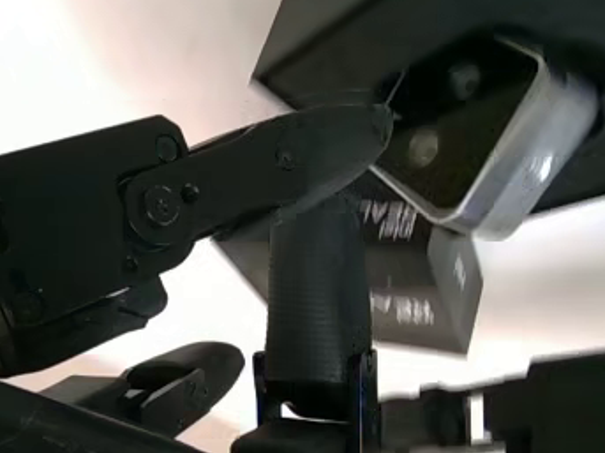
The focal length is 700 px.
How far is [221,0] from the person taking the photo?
8.71 inches

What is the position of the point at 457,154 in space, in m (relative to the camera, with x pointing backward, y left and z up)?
(-0.164, -0.034, 0.016)

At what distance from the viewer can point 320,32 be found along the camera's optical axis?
168 mm

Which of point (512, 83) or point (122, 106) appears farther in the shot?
point (122, 106)

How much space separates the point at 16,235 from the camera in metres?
0.077

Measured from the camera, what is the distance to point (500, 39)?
6.08 inches

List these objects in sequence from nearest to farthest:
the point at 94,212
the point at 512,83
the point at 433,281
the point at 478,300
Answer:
the point at 94,212, the point at 512,83, the point at 433,281, the point at 478,300

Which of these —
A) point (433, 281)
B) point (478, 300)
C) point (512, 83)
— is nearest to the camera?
point (512, 83)

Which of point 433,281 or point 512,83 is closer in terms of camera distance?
point 512,83

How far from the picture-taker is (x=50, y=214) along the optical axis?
80 millimetres

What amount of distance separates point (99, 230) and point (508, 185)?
10.4cm

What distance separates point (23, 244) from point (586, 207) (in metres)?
0.222

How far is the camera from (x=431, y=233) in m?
0.246

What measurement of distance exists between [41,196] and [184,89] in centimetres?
19.2

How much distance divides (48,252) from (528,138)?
11.0 centimetres

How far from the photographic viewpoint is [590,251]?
278 mm

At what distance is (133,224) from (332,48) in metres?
0.098

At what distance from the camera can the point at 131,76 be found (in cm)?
26.8

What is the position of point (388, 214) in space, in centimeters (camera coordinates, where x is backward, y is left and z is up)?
(-25.5, -3.0, 0.4)

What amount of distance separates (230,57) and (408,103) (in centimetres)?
8.6

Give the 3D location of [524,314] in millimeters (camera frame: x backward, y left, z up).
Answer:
(-336, -104, -42)

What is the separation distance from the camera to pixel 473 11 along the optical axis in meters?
0.150
